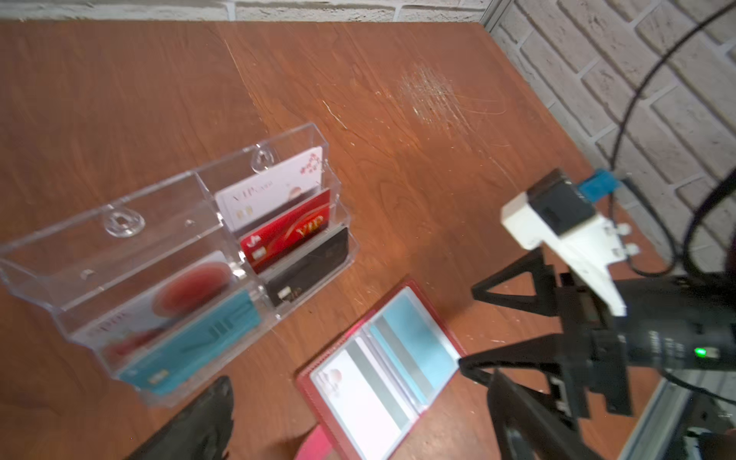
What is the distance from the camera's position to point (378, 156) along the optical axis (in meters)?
0.363

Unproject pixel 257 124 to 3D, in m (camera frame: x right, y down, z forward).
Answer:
(-0.129, -0.134, 0.321)

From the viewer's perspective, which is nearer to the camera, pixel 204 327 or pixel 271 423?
pixel 204 327

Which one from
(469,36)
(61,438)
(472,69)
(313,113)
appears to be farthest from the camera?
(469,36)

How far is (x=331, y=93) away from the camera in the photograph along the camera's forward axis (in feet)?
1.250

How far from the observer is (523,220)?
0.583 ft

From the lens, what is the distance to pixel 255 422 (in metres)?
0.213

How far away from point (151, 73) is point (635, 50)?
771 millimetres

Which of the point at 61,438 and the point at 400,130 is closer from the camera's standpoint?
the point at 61,438

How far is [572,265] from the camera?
17.5 centimetres

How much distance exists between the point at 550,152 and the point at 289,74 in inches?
19.44

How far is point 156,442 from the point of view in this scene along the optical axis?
6.4cm

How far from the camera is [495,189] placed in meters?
0.416

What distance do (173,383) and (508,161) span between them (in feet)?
1.737

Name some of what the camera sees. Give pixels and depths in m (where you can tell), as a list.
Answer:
- black credit card [314,263]: 0.239 m
- white VIP card [275,187]: 0.206 m
- teal card [195,342]: 0.190 m
- red VIP card [290,230]: 0.226 m
- red circle [179,294]: 0.179 m
- acrylic tray [119,223]

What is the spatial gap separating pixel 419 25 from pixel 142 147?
0.542 meters

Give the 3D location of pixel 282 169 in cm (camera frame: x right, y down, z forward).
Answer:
(-6.1, -5.1, 20.0)

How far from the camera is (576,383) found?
0.505 feet
